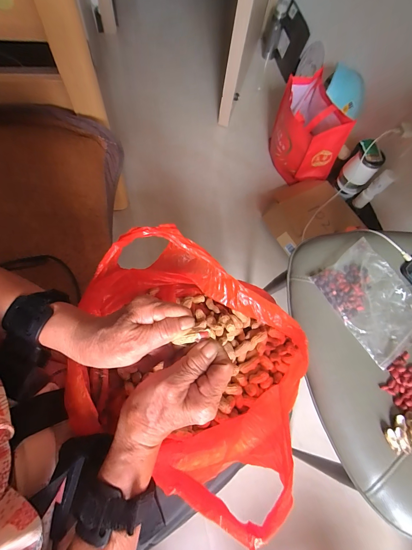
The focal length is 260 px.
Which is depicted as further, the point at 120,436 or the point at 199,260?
the point at 199,260

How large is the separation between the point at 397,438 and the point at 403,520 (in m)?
0.10

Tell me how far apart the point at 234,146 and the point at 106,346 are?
1145mm

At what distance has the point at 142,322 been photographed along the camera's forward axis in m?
0.23

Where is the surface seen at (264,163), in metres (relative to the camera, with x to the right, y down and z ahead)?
(0.272, -0.517, 1.193)

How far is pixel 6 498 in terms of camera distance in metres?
0.19

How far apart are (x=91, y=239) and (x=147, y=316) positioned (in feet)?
1.29

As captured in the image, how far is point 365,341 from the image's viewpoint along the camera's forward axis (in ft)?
1.41

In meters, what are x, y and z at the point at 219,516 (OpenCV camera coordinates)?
(0.011, 0.196, 0.209)

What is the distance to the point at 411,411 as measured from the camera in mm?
389

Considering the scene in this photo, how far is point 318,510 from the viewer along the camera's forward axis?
0.70 m

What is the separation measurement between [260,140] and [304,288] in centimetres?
97.8

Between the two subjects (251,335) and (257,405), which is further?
(251,335)

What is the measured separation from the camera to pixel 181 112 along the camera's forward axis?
1304 millimetres

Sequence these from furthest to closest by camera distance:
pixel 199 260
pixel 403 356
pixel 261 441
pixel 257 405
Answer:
pixel 403 356 > pixel 199 260 > pixel 257 405 > pixel 261 441

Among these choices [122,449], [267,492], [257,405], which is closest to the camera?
[122,449]

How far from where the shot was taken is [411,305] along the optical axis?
0.46m

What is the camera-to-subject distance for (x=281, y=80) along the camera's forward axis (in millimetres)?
1447

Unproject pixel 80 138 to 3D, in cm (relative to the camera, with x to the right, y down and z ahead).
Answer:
(-31.0, -33.8, 63.8)

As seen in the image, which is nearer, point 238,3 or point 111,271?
point 111,271

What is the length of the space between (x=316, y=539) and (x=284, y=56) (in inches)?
77.01

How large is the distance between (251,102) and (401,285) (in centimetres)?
111.7

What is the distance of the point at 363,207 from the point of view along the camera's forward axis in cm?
96.7
